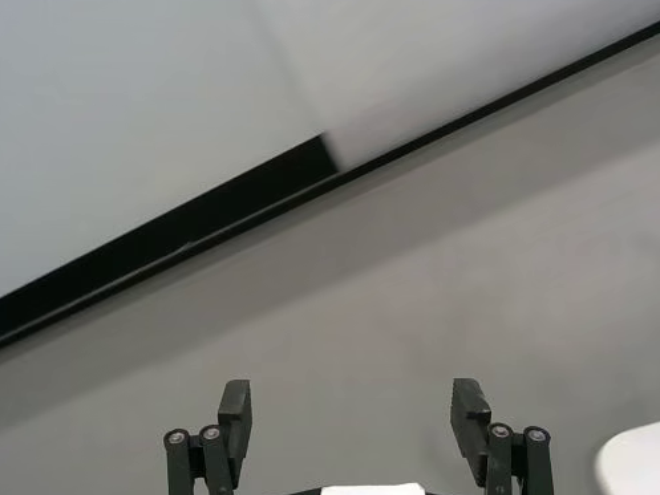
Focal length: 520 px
What is the distance between the camera and pixel (344, 41)? No need to be exact. Reply in plain English.
Answer: I'd estimate 0.45 metres.
I'd like the distance from the camera to pixel (606, 3). No need to be exact. Reply in plain English.
Answer: Roughly 0.54 metres from the viewpoint.
What's the camera's distance to pixel (457, 19)? No need to be exact. Reply in plain English.
Answer: It's roughly 0.49 metres from the lens.
How far is pixel (579, 4) from where the picture was taken? No need to be exact. Reply in plain English.
Answer: 0.53 metres or so.
For my depth test, please say which of pixel (246, 20) and pixel (478, 72) is the farther object. Reply in plain English.
Answer: Pixel (478, 72), it's more distant.
What is the depth value of pixel (353, 11)? No need to be exact. Reply in plain English.
Answer: Around 0.45 metres.
